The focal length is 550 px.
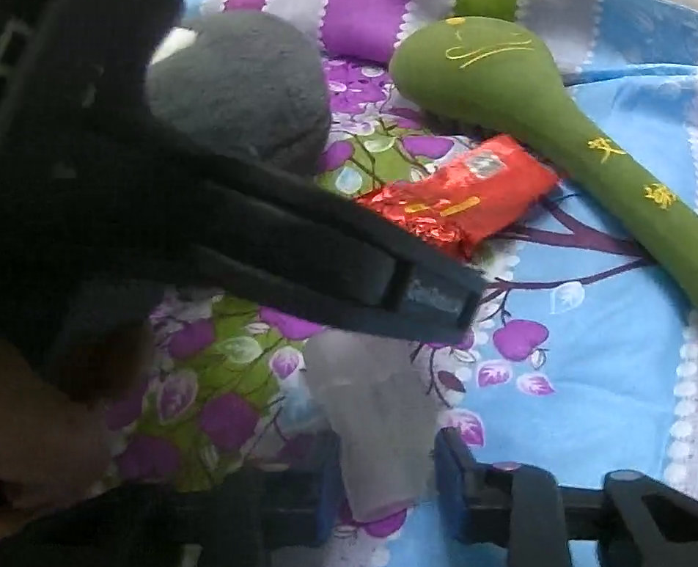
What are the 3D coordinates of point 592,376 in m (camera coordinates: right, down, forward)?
(0.085, 0.032, 0.174)

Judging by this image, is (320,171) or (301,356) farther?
(320,171)

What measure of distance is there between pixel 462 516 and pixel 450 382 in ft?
0.277

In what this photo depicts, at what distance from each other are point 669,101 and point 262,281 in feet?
0.951

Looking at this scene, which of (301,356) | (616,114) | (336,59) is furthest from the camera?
(336,59)

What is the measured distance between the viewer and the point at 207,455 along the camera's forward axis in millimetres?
174

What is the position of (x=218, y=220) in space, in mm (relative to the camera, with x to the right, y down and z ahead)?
(-20, -10, 83)

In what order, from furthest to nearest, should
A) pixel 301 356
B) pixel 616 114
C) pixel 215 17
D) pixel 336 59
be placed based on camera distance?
pixel 336 59, pixel 616 114, pixel 215 17, pixel 301 356

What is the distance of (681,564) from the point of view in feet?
0.190

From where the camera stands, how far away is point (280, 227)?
8.7 centimetres

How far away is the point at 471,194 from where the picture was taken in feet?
0.730

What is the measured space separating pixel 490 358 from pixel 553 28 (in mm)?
272

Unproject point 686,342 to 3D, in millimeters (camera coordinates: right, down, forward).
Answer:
(125, 20, 174)

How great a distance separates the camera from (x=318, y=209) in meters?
0.088

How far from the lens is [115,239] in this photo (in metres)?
0.078

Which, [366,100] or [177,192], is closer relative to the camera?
[177,192]

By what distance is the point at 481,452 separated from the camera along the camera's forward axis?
162 millimetres

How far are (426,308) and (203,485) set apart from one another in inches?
4.11

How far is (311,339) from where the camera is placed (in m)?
0.194

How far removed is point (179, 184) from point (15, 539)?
0.201 ft

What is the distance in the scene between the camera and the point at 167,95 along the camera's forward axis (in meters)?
0.197

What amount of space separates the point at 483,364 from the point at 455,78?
176 mm

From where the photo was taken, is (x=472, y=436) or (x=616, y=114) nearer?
(x=472, y=436)
